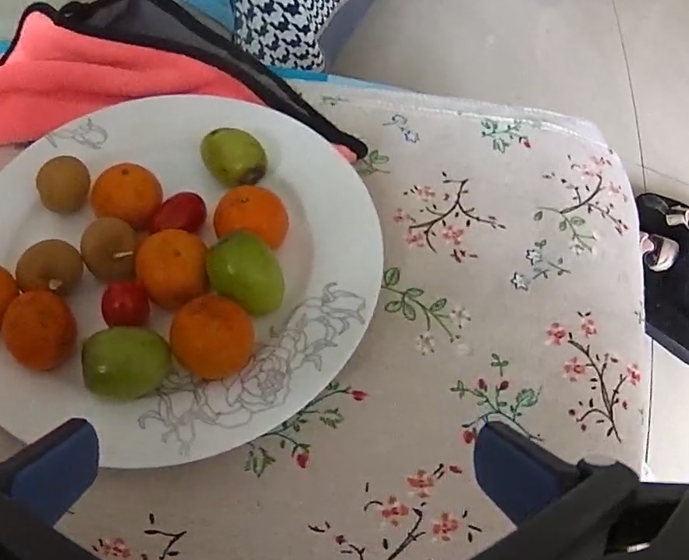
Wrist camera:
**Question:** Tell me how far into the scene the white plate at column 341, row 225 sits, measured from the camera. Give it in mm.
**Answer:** 262 millimeters

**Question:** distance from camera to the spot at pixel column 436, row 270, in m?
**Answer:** 0.270 meters

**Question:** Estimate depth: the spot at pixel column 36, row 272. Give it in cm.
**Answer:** 21.7 centimeters

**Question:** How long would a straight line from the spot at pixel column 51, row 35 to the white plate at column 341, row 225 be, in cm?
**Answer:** 21.1 centimeters

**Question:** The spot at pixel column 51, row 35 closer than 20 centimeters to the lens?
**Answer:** no

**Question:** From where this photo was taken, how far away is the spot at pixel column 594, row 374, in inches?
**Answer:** 9.6 inches

